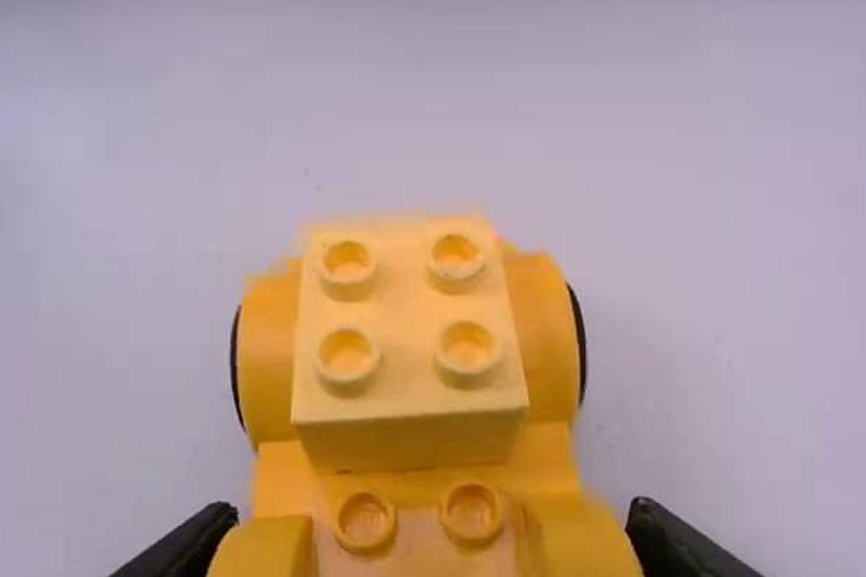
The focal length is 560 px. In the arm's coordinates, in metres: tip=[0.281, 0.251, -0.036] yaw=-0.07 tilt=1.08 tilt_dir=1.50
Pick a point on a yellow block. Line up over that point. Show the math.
Yellow block: pixel (408, 371)
Where the gripper would land: (431, 532)
Error right in the picture ~ -0.003 m
Error up in the picture ~ 0.012 m
Picture right, in the arm's axes = (cos(yaw), sin(yaw)) = (cos(-0.07), sin(-0.07)) = (0.998, -0.070)
Picture up, in the arm's axes = (-sin(yaw), cos(yaw)) = (0.070, 0.998)
Move = error right * picture right + error up * picture up = -0.003 * (0.998, -0.070) + 0.012 * (0.070, 0.998) = (-0.002, 0.012) m
Goal = tip + move = (0.281, 0.251) + (-0.002, 0.012) = (0.279, 0.263) m
Distance to move = sqrt((-0.002)**2 + 0.012**2) = 0.012 m
Already lined up (within 0.02 m)? 0.012 < 0.02, so yes
